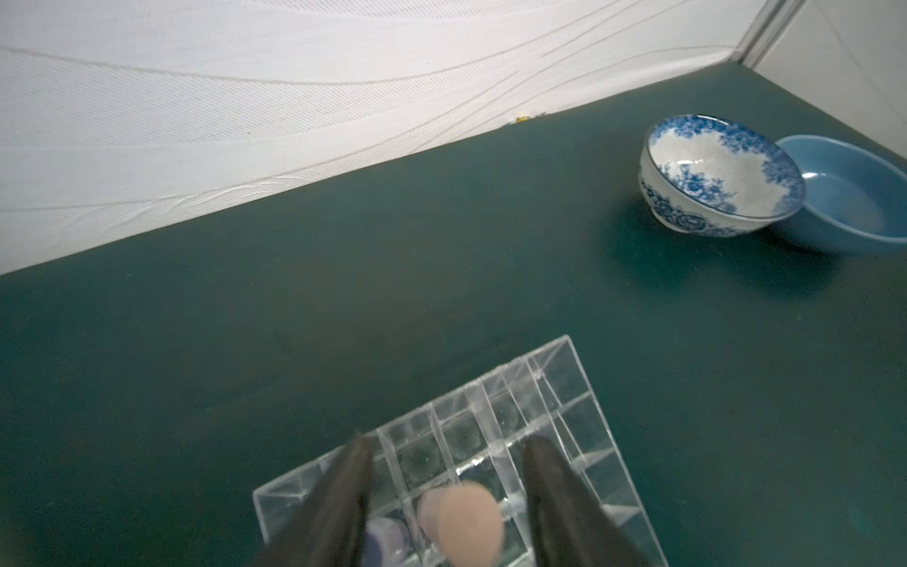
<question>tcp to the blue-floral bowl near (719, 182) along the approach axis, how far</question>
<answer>About 21.0 cm</answer>
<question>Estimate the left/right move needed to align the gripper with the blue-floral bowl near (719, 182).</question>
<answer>Right: 23.0 cm</answer>
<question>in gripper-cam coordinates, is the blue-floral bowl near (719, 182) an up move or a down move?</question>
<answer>Up</answer>
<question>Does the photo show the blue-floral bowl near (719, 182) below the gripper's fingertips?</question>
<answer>No</answer>
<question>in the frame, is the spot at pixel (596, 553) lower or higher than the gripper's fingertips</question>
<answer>Lower</answer>
